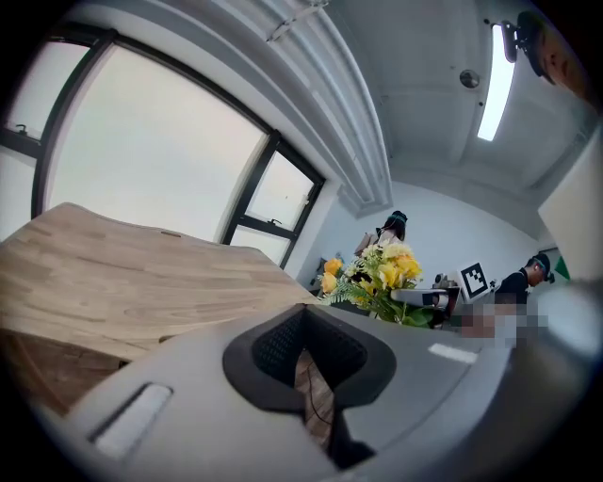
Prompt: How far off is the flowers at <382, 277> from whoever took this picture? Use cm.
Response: 22.1 centimeters

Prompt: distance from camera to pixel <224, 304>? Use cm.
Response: 43.7 centimeters

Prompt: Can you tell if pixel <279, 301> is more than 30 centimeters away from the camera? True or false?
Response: True

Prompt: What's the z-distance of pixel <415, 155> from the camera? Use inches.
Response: 77.7 inches

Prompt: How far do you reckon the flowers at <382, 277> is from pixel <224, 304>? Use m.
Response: 0.495 meters

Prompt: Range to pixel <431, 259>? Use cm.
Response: 167.8 centimeters

